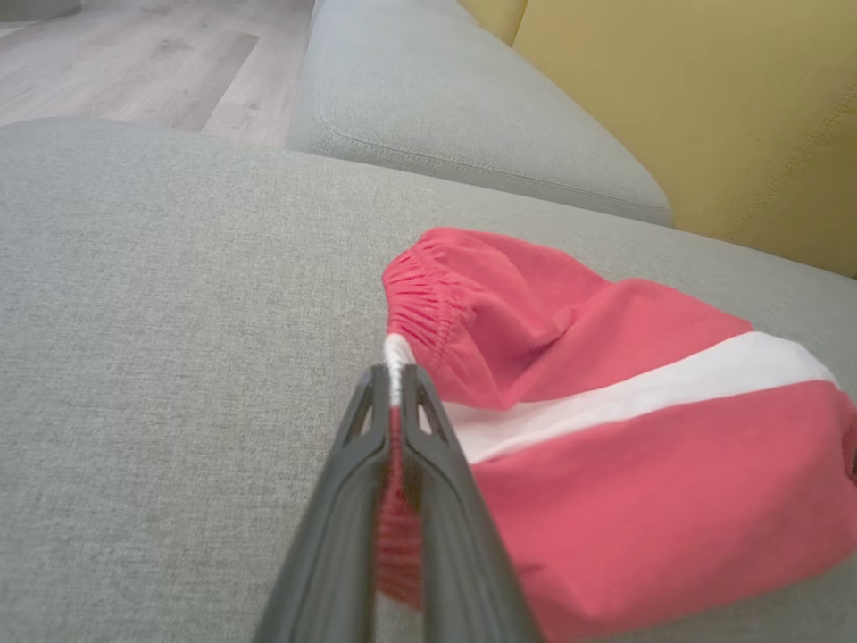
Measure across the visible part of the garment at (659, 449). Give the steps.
True size ≈ 15.1 cm
Edge pixels: (546, 248), (743, 597)
Size in the image = √((743 − 546)² + (597 − 248)²) = 401 px
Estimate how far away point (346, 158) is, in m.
0.518
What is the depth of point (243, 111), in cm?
130.8
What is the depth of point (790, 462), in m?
0.136
